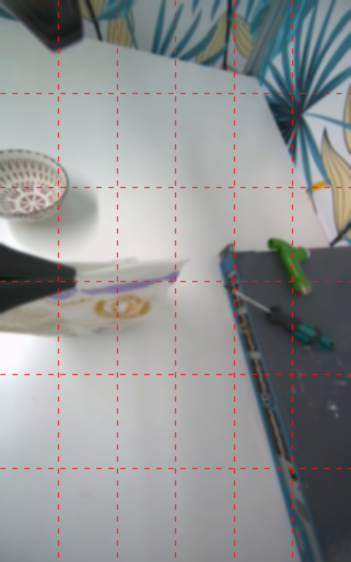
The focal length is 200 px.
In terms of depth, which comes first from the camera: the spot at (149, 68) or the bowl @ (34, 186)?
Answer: the bowl @ (34, 186)
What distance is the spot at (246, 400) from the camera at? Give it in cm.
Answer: 29.7 centimetres
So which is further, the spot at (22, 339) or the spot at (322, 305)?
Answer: the spot at (322, 305)
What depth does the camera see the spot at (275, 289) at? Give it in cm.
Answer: 32.4 centimetres
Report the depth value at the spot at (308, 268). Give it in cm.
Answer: 35.5 centimetres
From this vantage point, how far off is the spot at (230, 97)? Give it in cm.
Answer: 57.5 centimetres
